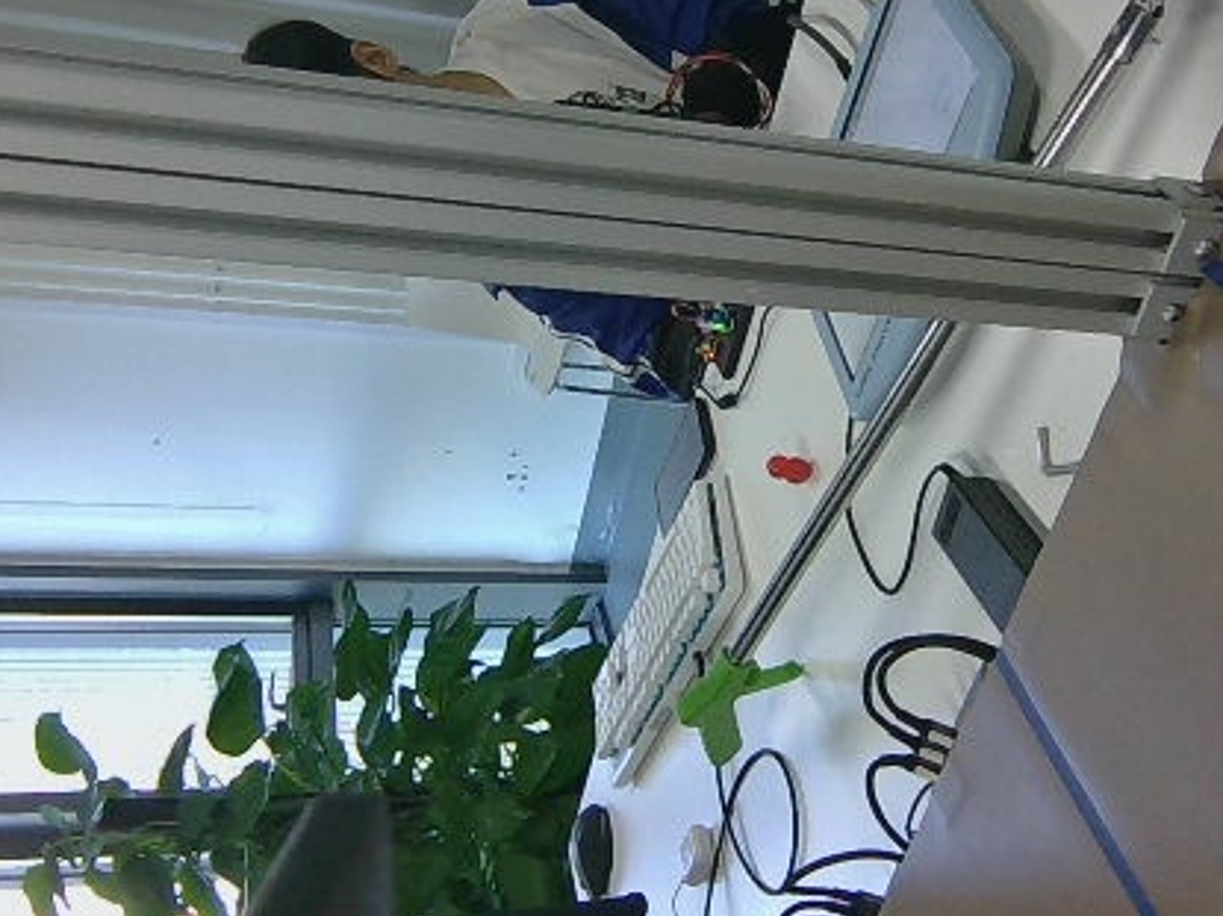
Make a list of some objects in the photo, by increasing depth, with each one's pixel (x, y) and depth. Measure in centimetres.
- black power adapter: [988, 534]; 80.5 cm
- white keyboard: [694, 578]; 127.9 cm
- black computer mouse: [590, 843]; 159.0 cm

